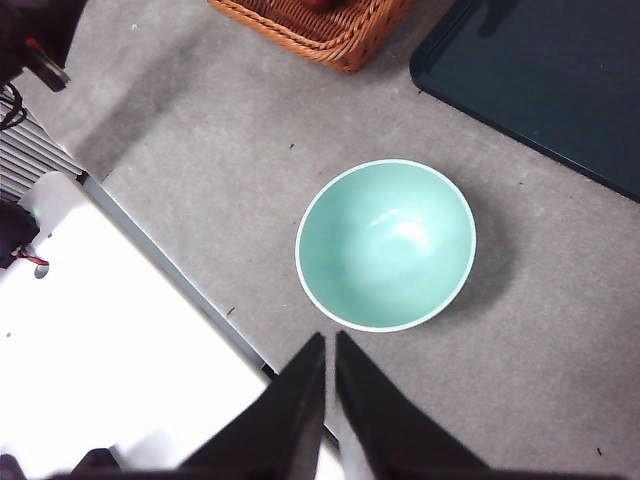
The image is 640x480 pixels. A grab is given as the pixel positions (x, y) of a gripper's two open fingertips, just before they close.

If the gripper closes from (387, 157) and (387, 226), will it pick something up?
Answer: Yes

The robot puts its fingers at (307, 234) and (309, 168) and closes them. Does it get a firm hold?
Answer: No

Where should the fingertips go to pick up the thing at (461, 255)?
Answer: [[372, 237], [376, 158]]

